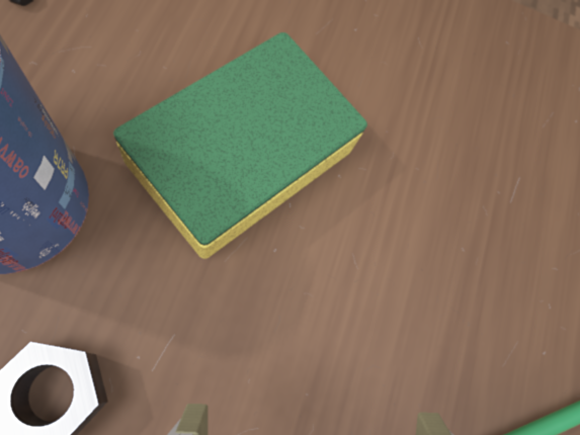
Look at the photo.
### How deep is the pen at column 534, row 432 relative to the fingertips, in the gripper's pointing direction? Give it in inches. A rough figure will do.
3in

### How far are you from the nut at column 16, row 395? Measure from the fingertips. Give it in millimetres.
128mm

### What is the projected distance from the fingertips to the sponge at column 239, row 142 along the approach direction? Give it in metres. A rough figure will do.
0.09m

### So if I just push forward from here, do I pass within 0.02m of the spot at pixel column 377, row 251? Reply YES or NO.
NO

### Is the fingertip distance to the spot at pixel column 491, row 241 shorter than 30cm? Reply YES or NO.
YES

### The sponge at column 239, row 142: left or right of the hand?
left

